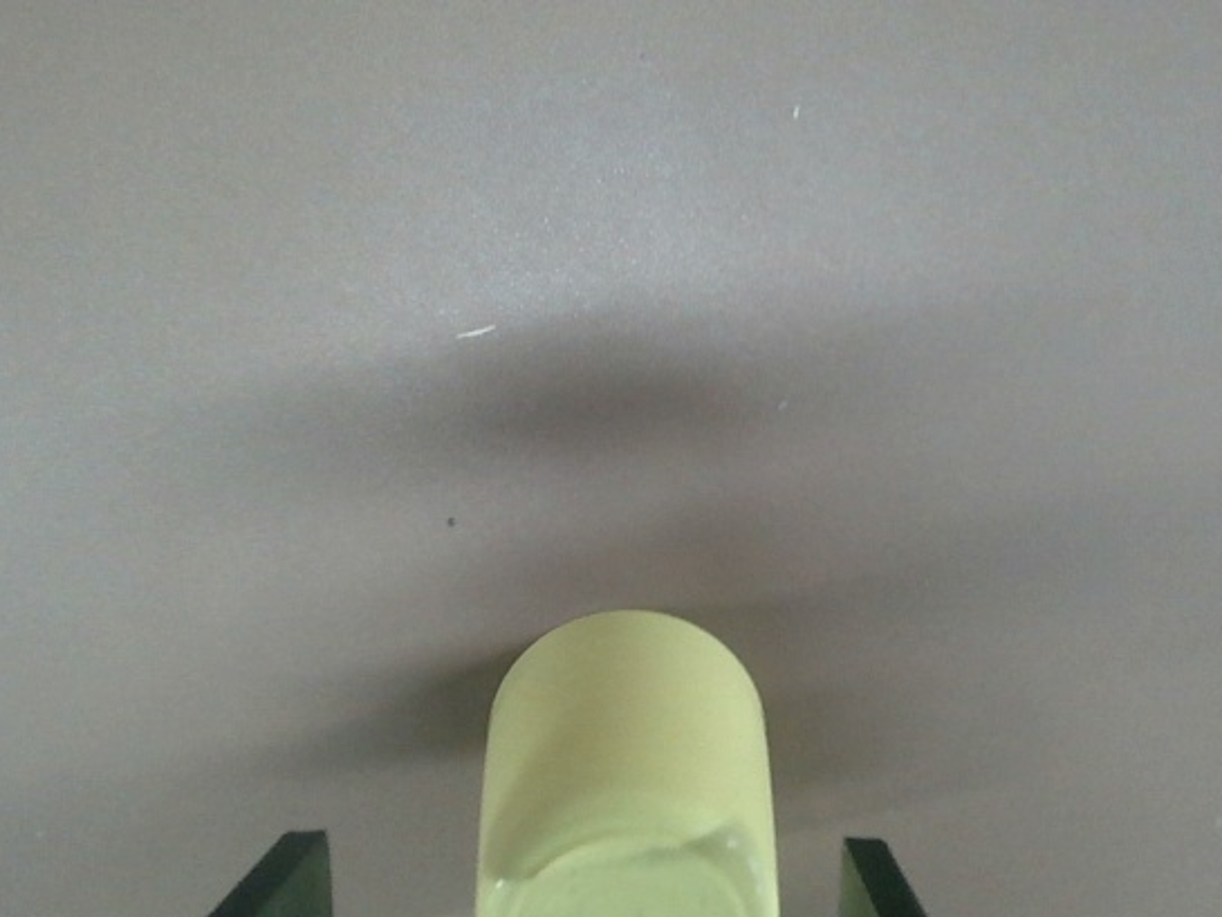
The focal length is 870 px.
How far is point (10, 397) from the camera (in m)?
0.214
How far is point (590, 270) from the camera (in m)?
0.212
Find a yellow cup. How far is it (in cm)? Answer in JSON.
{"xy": [626, 864], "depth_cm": 15.4}
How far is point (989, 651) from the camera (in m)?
0.237
